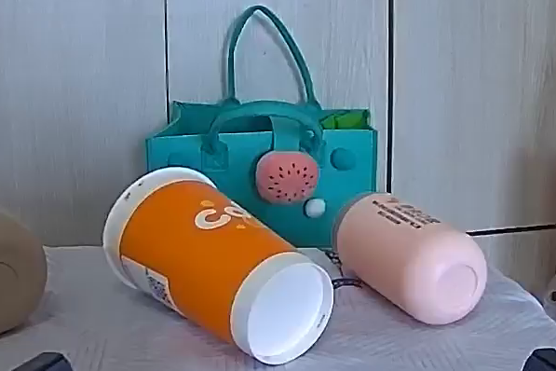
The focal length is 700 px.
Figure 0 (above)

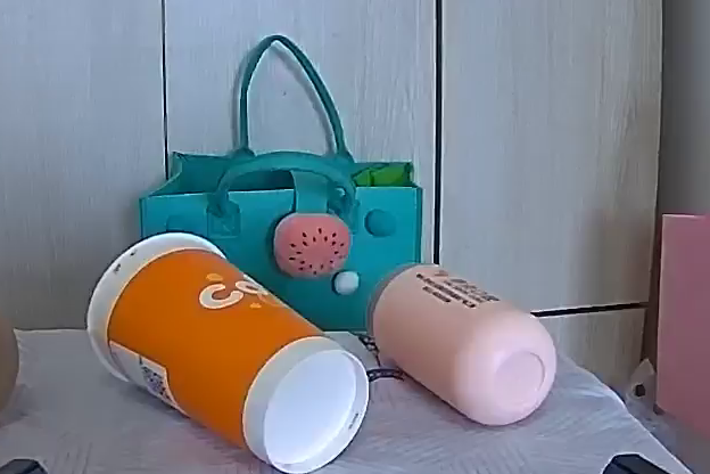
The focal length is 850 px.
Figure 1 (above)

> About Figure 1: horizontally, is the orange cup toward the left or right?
Left
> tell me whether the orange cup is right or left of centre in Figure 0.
Left
